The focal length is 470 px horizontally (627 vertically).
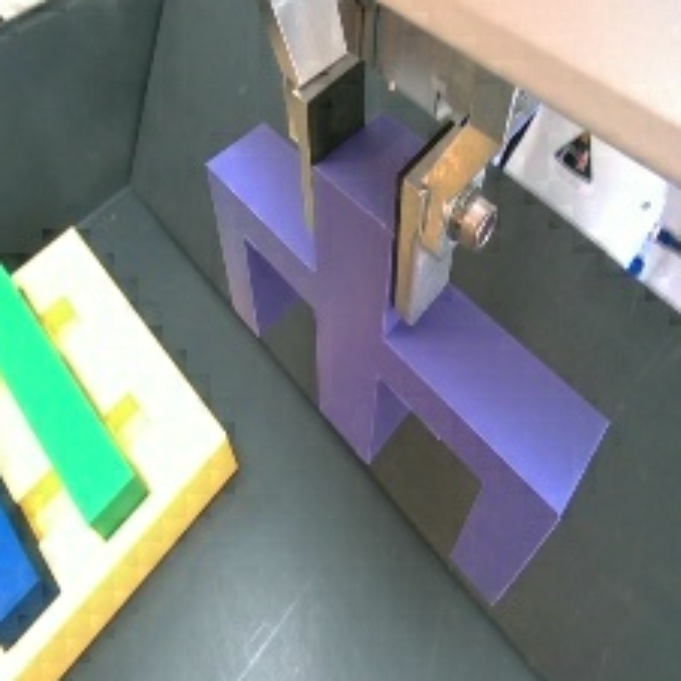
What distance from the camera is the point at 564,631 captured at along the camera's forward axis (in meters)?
0.32

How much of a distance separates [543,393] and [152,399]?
311 millimetres

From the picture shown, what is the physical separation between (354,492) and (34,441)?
25.0 cm

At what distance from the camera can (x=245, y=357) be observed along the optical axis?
451mm

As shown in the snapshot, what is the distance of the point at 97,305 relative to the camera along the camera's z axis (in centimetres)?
40.8

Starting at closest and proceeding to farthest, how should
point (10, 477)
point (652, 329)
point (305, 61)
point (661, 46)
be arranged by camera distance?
point (661, 46) < point (305, 61) < point (652, 329) < point (10, 477)

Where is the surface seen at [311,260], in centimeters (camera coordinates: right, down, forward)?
(-1.0, -2.1, 16.7)

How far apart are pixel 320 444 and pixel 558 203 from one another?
265 mm

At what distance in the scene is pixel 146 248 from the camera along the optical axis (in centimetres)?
50.4

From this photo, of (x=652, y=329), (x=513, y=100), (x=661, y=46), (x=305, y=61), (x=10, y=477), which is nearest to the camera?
(x=661, y=46)

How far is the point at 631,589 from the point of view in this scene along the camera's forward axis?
301 mm

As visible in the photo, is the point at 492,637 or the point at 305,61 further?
the point at 492,637

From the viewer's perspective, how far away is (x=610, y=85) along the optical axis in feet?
0.21

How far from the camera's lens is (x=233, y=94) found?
442mm

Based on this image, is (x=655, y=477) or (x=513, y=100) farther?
(x=655, y=477)

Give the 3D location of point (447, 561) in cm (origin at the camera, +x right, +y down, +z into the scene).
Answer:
(8.4, 13.1, 36.6)

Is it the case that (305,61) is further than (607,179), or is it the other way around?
(607,179)

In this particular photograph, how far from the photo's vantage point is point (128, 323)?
0.40 metres

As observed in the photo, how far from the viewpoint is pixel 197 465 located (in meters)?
0.35

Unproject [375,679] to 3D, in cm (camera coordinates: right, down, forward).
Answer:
(2.5, 18.7, 34.0)

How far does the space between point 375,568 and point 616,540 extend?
173mm

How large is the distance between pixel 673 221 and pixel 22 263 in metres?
0.67

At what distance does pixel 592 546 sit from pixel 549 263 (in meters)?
0.15
